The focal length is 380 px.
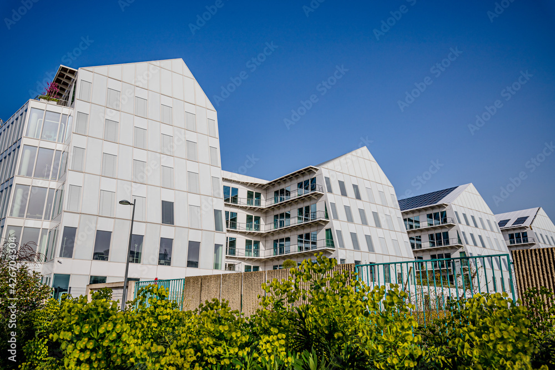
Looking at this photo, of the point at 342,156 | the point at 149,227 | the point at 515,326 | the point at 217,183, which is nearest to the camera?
the point at 515,326

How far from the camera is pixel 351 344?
464 cm

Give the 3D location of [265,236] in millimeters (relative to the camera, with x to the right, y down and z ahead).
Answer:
(-1627, 6653, 49219)

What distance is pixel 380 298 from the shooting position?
13.7 ft

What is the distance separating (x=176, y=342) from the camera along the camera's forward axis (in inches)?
163

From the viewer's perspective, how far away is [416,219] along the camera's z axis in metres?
55.0

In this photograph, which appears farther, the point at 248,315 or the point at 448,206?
the point at 448,206

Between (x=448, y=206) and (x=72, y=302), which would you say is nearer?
(x=72, y=302)

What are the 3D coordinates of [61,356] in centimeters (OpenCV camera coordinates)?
(-419, 333, 732)

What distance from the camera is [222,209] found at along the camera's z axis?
120ft

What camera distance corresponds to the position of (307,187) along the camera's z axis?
44.6m

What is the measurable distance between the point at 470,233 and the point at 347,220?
20.7 m

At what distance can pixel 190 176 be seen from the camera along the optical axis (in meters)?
35.5

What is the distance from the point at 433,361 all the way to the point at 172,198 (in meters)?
31.6

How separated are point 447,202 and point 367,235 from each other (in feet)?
52.7

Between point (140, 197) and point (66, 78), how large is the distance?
50.4ft

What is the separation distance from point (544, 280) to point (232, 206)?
4260 cm

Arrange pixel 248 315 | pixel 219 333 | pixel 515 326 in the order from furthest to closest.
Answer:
pixel 248 315 > pixel 219 333 > pixel 515 326

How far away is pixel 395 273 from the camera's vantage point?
297 inches

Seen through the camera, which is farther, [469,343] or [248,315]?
[248,315]

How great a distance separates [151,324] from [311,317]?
2.75m

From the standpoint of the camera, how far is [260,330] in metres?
4.89

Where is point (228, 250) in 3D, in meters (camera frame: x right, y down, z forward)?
(-5.93, 7.90, 45.59)
